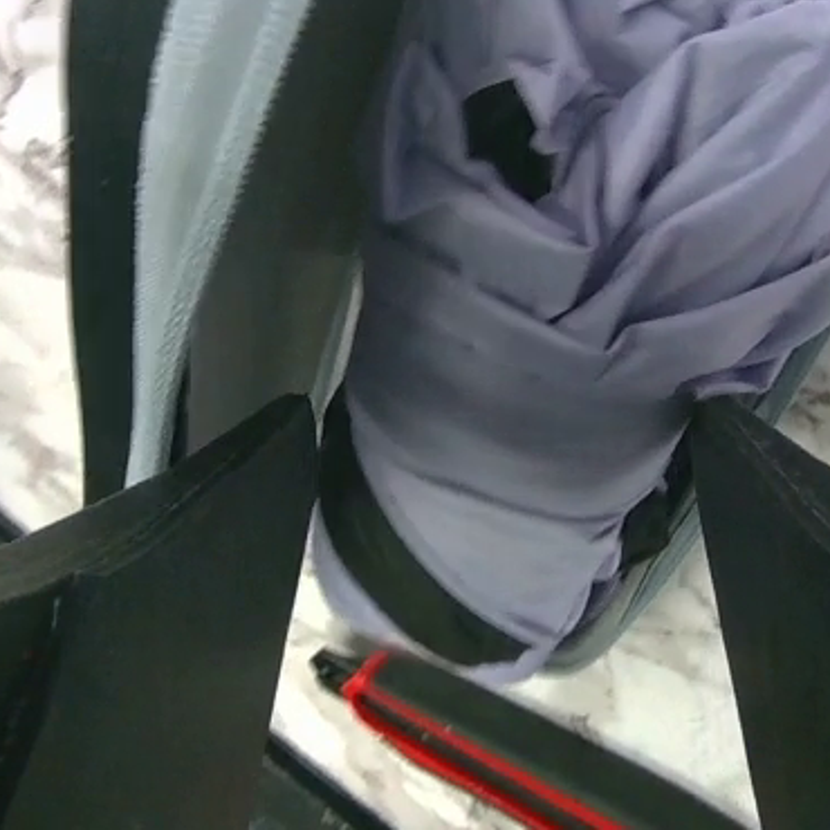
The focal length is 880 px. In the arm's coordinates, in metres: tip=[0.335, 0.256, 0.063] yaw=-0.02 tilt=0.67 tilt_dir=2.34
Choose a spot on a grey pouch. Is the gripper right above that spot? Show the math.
Grey pouch: at (218, 135)
Where the gripper would land: (501, 412)
Gap right in the picture ~ -0.008 m
Gap up in the picture ~ 0.056 m
Picture right, in the arm's axes = (cos(yaw), sin(yaw)) = (cos(-0.02), sin(-0.02)) = (1.000, -0.020)
Picture up, in the arm's axes = (-sin(yaw), cos(yaw)) = (0.020, 1.000)
Move = gap right * picture right + gap up * picture up = -0.008 * (1.000, -0.020) + 0.056 * (0.020, 1.000) = (-0.007, 0.056) m
New position = tip + move = (0.335, 0.256) + (-0.007, 0.056) = (0.328, 0.312) m
Length of the move = sqrt((-0.007)**2 + 0.056**2) = 0.056 m
Lined up (within 0.02 m)? 0.056 >= 0.02, so no
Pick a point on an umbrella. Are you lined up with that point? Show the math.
Umbrella: at (644, 203)
Where the gripper would land: (501, 412)
Gap right in the picture ~ 0.025 m
Gap up in the picture ~ 0.042 m
Picture right, in the arm's axes = (cos(yaw), sin(yaw)) = (cos(-0.02), sin(-0.02)) = (1.000, -0.020)
Picture up, in the arm's axes = (-sin(yaw), cos(yaw)) = (0.020, 1.000)
Move = gap right * picture right + gap up * picture up = 0.025 * (1.000, -0.020) + 0.042 * (0.020, 1.000) = (0.026, 0.042) m
New position = tip + move = (0.335, 0.256) + (0.026, 0.042) = (0.361, 0.298) m
Length of the move = sqrt(0.026**2 + 0.042**2) = 0.049 m
Lined up (within 0.02 m)? 0.049 >= 0.02, so no
